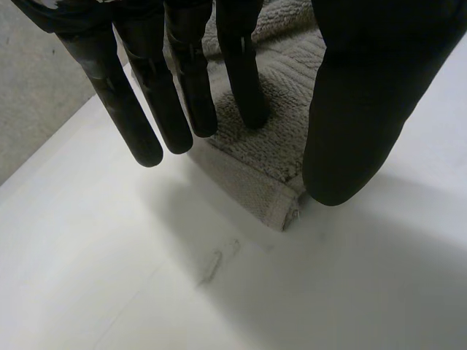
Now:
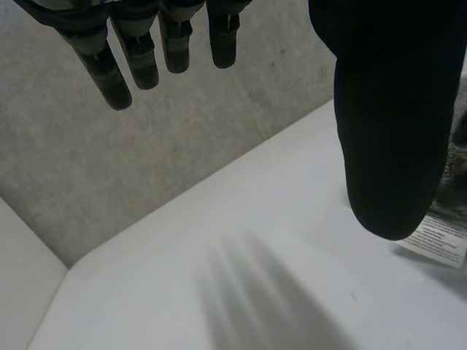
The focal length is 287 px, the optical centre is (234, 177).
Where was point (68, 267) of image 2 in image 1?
out of view
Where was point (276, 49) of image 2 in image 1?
out of view
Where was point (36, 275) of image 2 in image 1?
out of view
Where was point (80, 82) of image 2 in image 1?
out of view
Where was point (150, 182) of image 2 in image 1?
[34, 99]
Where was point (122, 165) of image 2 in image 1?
out of view
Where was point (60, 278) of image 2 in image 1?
out of view
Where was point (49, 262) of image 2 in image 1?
out of view
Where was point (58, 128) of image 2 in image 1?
out of view
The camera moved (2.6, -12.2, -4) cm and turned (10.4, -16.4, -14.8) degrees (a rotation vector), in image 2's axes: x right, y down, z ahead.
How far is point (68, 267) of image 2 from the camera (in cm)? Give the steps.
Match in image 1: out of view, so can't triangulate
Depth by eye ≈ 66.3 cm
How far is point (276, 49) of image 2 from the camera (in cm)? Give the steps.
Match in image 1: out of view, so can't triangulate
Depth by eye ≈ 68.5 cm
